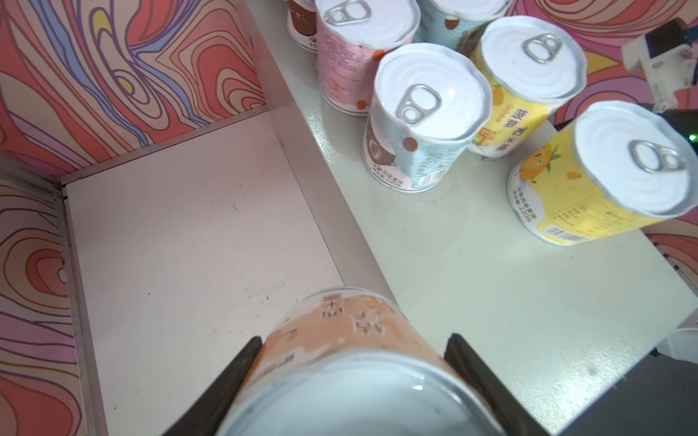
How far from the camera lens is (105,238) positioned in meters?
0.51

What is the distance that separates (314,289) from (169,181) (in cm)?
40.5

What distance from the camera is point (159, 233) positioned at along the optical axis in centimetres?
51.7

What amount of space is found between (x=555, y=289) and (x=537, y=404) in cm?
7.3

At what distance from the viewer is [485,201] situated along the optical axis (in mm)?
200

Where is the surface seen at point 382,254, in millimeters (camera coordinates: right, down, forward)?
(22, 27, 179)

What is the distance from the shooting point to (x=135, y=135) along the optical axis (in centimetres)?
56.6

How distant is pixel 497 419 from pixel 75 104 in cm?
73.5

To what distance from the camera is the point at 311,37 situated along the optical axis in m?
0.23

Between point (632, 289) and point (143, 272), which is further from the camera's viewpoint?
point (143, 272)

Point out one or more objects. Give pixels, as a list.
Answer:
- orange can (340,321)

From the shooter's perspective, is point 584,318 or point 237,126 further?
point 237,126

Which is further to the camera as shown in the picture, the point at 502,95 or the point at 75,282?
the point at 75,282

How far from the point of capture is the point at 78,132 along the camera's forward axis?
505 millimetres

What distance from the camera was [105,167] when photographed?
56.8 centimetres

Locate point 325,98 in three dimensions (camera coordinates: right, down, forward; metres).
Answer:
(-0.024, -0.098, 0.222)

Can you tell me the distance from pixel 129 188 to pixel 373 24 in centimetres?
63.9

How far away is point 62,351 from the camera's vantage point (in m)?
0.46
